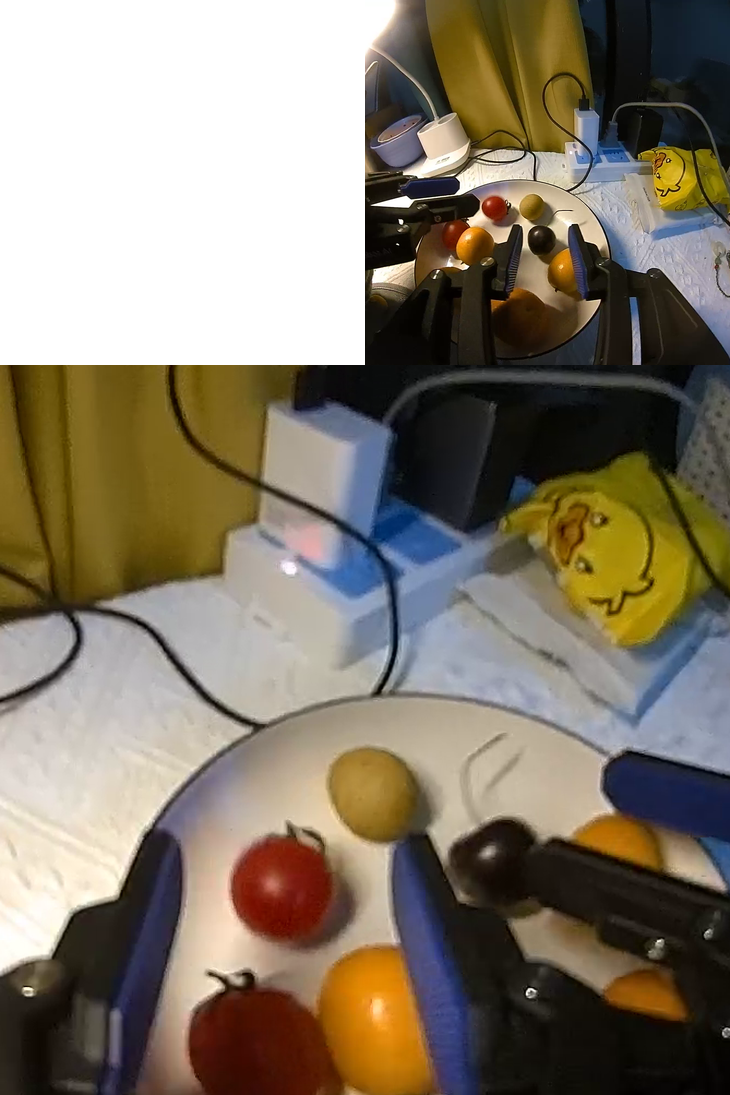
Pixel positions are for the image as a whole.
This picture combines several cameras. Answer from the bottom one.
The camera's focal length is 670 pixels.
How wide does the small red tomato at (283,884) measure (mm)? Best guess: 26 millimetres.
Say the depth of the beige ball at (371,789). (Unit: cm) 18.2 centimetres.
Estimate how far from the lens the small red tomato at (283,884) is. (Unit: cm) Somewhere near 15.4 centimetres.
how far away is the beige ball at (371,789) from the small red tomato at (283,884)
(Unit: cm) It's about 4.2 centimetres.
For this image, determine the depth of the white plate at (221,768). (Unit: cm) 18.0 centimetres.
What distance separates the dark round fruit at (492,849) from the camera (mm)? The depth is 165 millimetres.
